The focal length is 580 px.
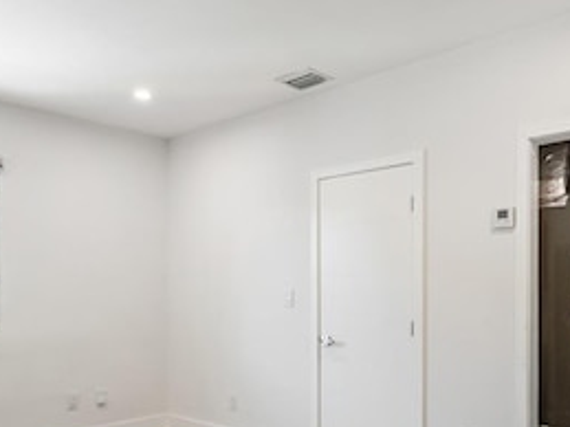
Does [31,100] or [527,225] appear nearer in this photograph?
[527,225]

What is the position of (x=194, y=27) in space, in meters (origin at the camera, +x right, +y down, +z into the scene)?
(-0.46, -0.96, 3.24)

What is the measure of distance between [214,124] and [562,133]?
2859mm

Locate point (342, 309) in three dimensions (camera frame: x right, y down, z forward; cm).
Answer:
(40, 66, 382)

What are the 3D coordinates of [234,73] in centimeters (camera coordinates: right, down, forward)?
(-31, -86, 385)

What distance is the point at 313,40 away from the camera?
3.36m

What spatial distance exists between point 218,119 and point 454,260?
242 centimetres

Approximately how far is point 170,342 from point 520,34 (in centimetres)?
372

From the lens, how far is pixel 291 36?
3310 mm

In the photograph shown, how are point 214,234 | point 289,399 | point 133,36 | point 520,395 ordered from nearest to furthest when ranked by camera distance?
point 520,395 → point 133,36 → point 289,399 → point 214,234

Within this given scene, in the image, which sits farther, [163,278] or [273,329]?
[163,278]

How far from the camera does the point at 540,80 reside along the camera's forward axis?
9.87 ft

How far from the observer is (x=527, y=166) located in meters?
2.98

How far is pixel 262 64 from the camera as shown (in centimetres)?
370

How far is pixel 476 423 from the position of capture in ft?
9.88

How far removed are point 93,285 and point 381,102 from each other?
108 inches

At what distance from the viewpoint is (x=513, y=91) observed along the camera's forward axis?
310cm

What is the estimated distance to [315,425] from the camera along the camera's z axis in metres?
3.86

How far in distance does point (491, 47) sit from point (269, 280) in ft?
7.23

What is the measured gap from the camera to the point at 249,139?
4.63 m

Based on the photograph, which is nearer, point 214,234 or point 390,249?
point 390,249

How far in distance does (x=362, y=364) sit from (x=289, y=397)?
0.74 metres

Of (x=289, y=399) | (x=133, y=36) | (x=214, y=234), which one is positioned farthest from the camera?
(x=214, y=234)
